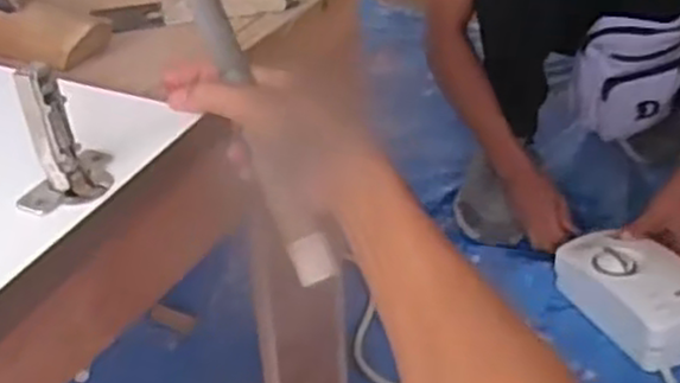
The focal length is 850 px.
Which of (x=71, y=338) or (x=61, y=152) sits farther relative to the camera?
(x=71, y=338)

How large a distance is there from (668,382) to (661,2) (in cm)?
59.6

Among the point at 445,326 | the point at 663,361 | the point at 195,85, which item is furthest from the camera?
the point at 663,361

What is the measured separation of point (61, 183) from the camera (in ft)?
1.478

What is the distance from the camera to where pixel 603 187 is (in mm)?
1573

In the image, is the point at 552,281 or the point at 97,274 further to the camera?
the point at 552,281

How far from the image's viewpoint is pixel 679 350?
1216mm

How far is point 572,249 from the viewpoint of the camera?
4.338 feet

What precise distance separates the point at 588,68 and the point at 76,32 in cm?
97.6

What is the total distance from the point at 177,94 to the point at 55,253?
5.74 inches

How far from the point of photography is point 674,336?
3.835 feet

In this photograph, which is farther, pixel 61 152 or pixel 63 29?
pixel 63 29

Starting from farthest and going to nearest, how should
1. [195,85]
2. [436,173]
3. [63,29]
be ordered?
1. [436,173]
2. [63,29]
3. [195,85]

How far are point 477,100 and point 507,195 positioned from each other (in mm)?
159

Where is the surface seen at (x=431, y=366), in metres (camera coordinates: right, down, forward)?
(0.038, 0.076, 0.381)

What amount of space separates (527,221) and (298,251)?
0.947 metres

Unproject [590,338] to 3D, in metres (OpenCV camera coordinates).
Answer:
(0.348, 0.206, 1.272)

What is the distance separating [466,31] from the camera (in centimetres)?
138.8

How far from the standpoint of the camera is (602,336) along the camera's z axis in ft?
4.183

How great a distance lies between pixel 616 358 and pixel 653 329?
9.1 cm

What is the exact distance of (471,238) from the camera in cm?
146.4

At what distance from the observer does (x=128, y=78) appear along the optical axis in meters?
0.606

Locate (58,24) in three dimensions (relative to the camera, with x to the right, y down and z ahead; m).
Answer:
(-0.213, -0.127, 0.623)
